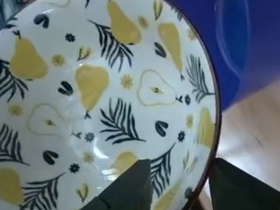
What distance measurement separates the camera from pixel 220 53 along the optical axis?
26.9cm

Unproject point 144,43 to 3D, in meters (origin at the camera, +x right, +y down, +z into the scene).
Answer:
(0.003, -0.030, 0.150)

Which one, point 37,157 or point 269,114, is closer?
point 37,157

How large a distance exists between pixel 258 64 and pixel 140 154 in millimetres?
93

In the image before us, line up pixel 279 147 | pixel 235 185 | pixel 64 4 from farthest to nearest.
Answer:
pixel 279 147
pixel 64 4
pixel 235 185

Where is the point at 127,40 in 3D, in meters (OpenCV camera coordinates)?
(-0.006, -0.033, 0.154)

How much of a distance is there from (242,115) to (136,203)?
221 millimetres

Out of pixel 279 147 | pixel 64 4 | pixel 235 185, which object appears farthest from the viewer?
pixel 279 147

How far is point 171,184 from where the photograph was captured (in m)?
0.135

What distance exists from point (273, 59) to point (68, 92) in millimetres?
128

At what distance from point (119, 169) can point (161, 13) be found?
8.6cm

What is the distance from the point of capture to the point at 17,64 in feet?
0.543

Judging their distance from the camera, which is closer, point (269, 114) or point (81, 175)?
point (81, 175)

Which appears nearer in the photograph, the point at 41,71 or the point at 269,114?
the point at 41,71

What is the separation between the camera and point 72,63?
0.170 m

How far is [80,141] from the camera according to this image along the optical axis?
0.175 m

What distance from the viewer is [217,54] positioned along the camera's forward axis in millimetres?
269

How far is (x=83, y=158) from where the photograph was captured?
0.563ft

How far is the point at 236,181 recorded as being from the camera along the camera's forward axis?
0.270ft

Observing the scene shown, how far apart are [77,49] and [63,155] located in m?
0.060

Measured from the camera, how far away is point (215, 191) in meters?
0.095

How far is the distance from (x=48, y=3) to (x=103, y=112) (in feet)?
0.207

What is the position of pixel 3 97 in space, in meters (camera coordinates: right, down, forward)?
(-0.074, -0.004, 0.165)
